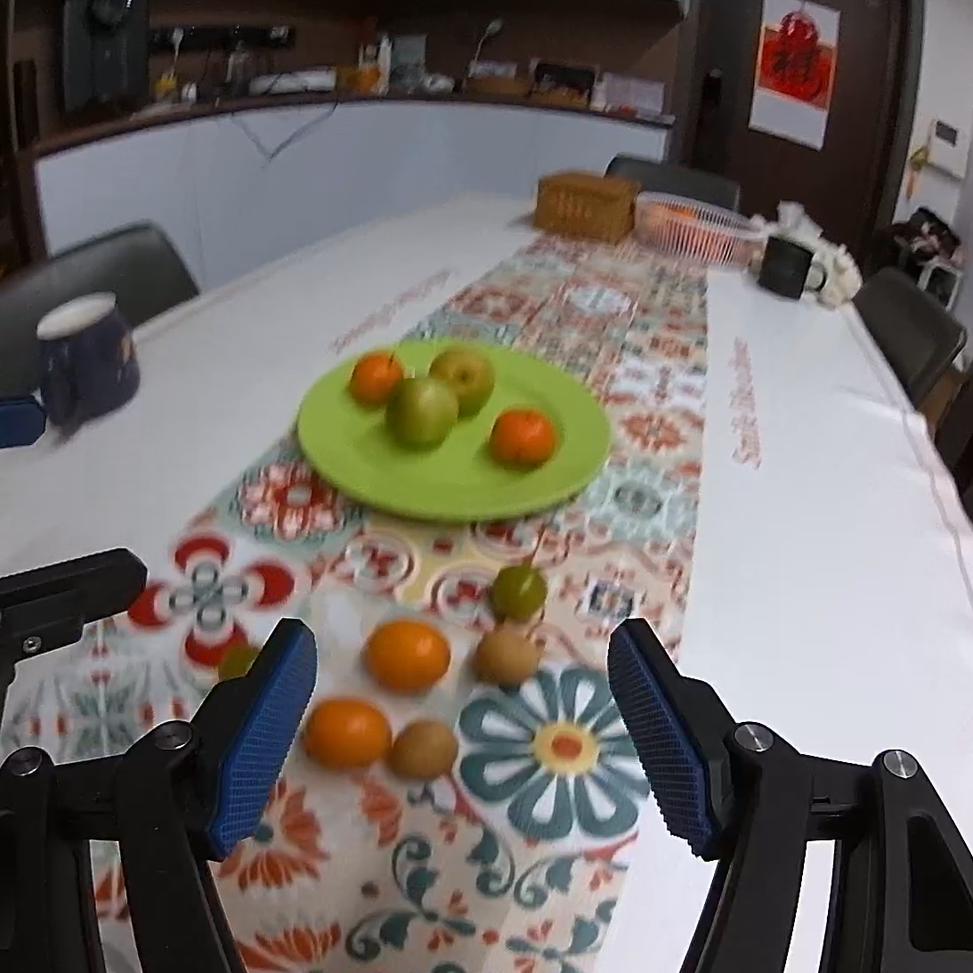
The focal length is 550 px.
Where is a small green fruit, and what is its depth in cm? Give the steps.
Position in the image: (517, 592)
Endpoints: (510, 566), (527, 622)
Span in pixels = sqrt((527 - 510)^2 + (622 - 566)^2) = 59 px
Physical span ≈ 2.9 cm
Distance from the camera = focal length * physical span / span in pixels = 550 * 2.9 / 59 = 27.0 cm
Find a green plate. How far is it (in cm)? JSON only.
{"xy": [569, 472], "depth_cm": 34.1}
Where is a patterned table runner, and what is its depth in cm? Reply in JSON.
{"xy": [569, 766], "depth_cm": 21.3}
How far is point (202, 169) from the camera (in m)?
1.012
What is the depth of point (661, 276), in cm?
75.9
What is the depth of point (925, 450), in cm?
44.0
